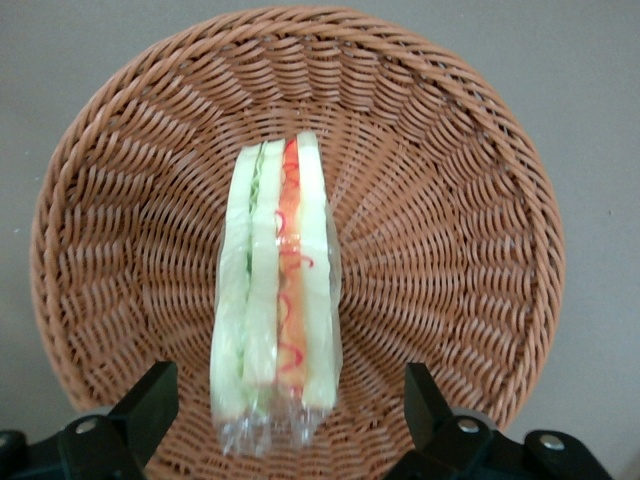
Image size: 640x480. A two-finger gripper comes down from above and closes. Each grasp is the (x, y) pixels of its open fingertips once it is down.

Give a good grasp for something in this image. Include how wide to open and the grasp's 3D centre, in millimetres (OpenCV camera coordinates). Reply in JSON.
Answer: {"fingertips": [[192, 279], [355, 256]], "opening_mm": 74, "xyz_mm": [-22, 10, 175]}

